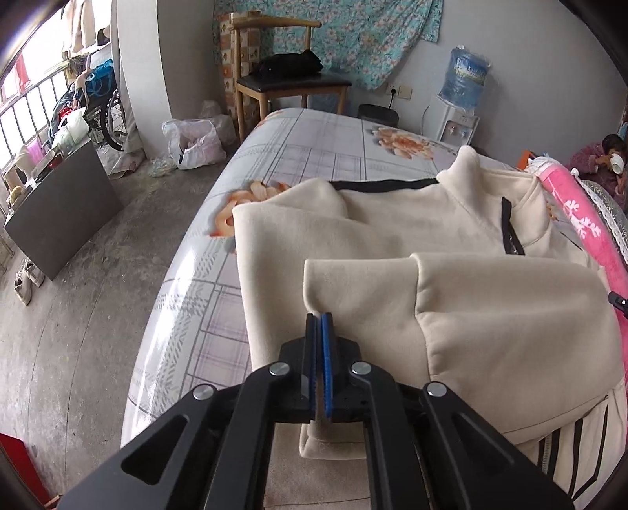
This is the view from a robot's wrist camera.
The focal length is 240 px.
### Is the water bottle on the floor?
No, the water bottle sits upside down on top of a dispenser.

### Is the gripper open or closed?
The gripper is closed, with its blue-edged fingertips together.

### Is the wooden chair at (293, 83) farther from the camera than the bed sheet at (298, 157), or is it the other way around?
the wooden chair

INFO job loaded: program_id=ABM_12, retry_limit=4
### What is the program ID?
The program ID is ABM_12.

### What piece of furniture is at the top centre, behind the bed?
It is a wooden chair.

